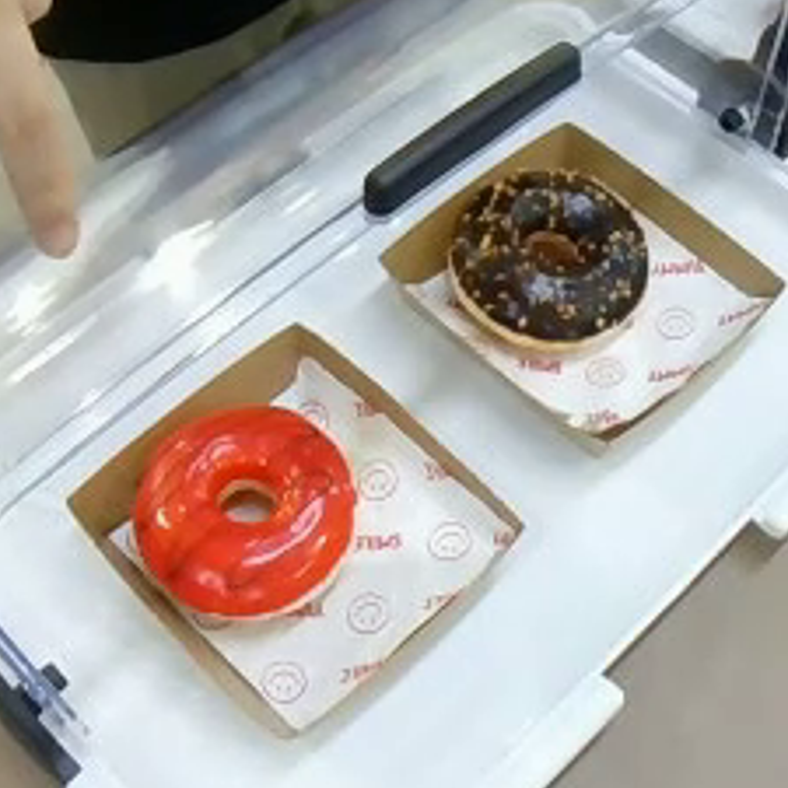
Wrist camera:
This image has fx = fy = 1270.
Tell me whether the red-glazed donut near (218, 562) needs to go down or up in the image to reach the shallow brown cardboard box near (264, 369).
Up
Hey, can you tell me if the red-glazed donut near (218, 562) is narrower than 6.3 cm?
No
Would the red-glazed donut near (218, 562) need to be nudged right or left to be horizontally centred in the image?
Right
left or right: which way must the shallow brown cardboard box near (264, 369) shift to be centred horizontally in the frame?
Right
